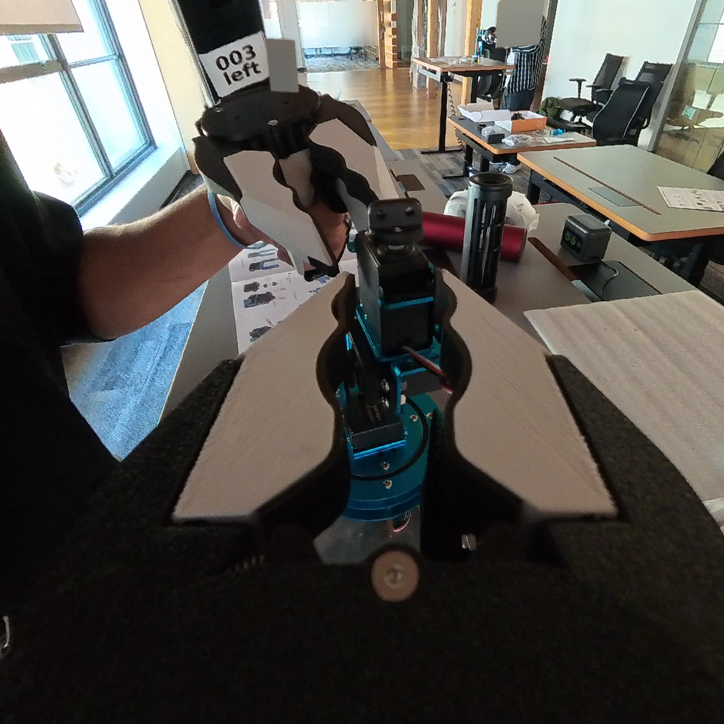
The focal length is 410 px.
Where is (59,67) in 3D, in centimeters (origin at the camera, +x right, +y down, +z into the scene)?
(-212.6, -212.0, 288.4)

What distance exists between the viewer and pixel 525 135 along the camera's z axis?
269.3 cm

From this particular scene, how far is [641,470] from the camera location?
2.63 inches

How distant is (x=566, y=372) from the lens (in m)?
0.09

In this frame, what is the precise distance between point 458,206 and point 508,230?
5.53 inches

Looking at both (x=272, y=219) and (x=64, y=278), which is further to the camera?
(x=64, y=278)

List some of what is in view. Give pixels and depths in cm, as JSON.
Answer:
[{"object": "black cylinder", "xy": [484, 230], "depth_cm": 50.4}, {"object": "foam sheet", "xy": [650, 356], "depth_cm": 46.9}]

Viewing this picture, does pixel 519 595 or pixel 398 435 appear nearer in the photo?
pixel 519 595

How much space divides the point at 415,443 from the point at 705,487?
0.29m

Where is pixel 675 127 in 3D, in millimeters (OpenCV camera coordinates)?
(3611, -2701, 4034)

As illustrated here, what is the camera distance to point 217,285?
26.53 inches

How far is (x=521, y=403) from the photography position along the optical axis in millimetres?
80

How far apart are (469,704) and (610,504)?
36 mm

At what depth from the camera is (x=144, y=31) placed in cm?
370.4

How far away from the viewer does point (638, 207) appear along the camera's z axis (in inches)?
61.11

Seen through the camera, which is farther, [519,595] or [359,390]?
[359,390]

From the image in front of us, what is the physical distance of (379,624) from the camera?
0.168 ft

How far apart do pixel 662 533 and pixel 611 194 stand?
2.13 m
